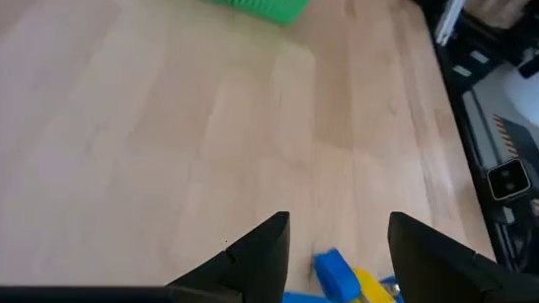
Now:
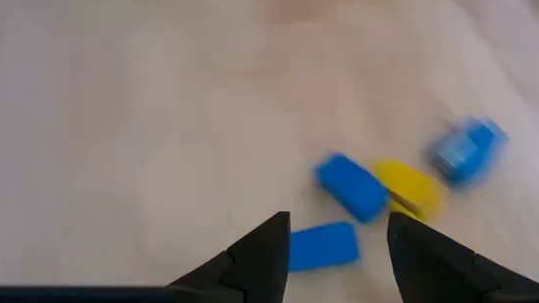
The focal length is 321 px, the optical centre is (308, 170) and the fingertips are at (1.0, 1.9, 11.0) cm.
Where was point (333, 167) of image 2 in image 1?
[329, 257]
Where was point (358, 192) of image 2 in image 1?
[342, 281]
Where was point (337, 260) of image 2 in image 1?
out of view
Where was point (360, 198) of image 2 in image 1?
[343, 285]
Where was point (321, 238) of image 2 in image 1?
out of view
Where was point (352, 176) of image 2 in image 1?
[342, 270]
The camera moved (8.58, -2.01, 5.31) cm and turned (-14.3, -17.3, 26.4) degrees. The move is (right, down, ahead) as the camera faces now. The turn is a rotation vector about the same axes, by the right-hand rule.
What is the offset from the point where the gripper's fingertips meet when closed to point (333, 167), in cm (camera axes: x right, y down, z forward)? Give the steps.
Same point in image 1: (329, 257)
Lens distortion: small
Without the rotation = (329, 257) rotated by (14.3, 17.3, -26.4) degrees = (447, 138)
Disparity in x = 447 - 333 = 114 px
Pixels from centre = 447 - 308 = 139 px
Depth = (focal length * move right - pixels from centre * move ahead) / disparity = (321 * 8.58 - 139 * 5.31) / 114 = (2754.18 - 738.09) / 114 = 2016.09 / 114 = 17.7 cm
Right of the camera = (x - centre x) * depth / focal length = (333 - 308) * 17.7 / 321 = 1.4 cm
Down from the camera = (y - centre y) * depth / focal length = (167 - 170) * 17.7 / 321 = -0.2 cm
Offset = (right, down, depth) - fingertips = (1.4, -0.2, 17.7) - (1.0, 1.9, 11.0) = (0.4, -2.1, 6.7) cm
Between the fingers? no
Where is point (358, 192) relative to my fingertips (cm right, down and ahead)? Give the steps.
Same point in image 1: (342, 281)
Lens distortion: small
Without the rotation = (342, 281) rotated by (14.3, 17.3, -26.4) degrees = (471, 155)
Disparity in x = 471 - 358 = 113 px
Pixels from centre = 471 - 308 = 163 px
Depth = (focal length * move right - pixels from centre * move ahead) / disparity = (321 * 8.58 - 163 * 5.31) / 113 = (2754.18 - 865.53) / 113 = 1888.65 / 113 = 16.7 cm
Right of the camera = (x - centre x) * depth / focal length = (358 - 308) * 16.7 / 321 = 2.6 cm
Down from the camera = (y - centre y) * depth / focal length = (192 - 170) * 16.7 / 321 = 1.1 cm
Offset = (right, down, depth) - fingertips = (2.6, 1.1, 16.7) - (1.0, 1.9, 11.0) = (1.6, -0.8, 5.7) cm
Between the fingers? no
